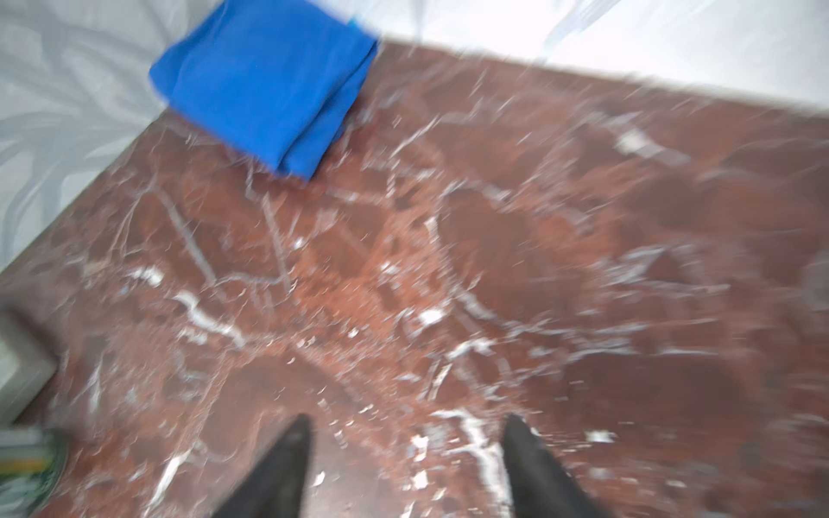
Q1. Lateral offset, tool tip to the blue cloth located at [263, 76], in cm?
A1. 17.5 centimeters to the left.

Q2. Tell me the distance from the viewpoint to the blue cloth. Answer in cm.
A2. ~37.1 centimeters.

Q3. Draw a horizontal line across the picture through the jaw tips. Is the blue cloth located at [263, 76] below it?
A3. No.

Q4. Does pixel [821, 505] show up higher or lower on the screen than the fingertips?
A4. Lower.

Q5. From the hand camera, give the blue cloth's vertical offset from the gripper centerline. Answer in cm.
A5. 11.6 centimeters up.

